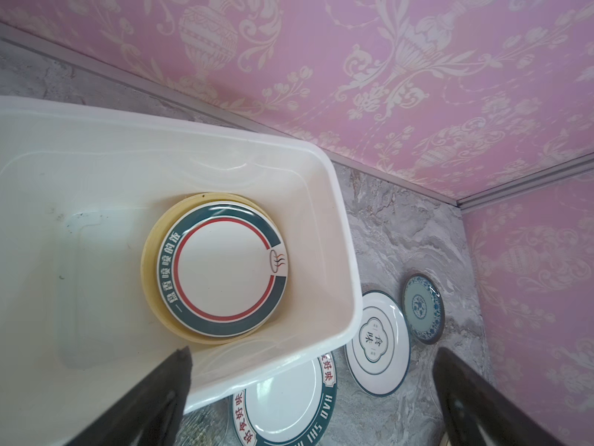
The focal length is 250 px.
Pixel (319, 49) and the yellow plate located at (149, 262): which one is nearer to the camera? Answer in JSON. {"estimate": "yellow plate located at (149, 262)"}
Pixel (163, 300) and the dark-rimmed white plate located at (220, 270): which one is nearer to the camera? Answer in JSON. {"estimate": "pixel (163, 300)"}
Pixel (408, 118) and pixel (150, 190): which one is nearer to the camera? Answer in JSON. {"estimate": "pixel (150, 190)"}
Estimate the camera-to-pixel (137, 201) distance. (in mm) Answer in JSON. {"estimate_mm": 356}
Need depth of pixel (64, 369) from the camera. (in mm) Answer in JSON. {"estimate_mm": 298}
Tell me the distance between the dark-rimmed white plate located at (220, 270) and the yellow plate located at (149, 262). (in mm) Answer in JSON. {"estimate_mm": 90}
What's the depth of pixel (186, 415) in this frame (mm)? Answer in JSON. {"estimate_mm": 336}
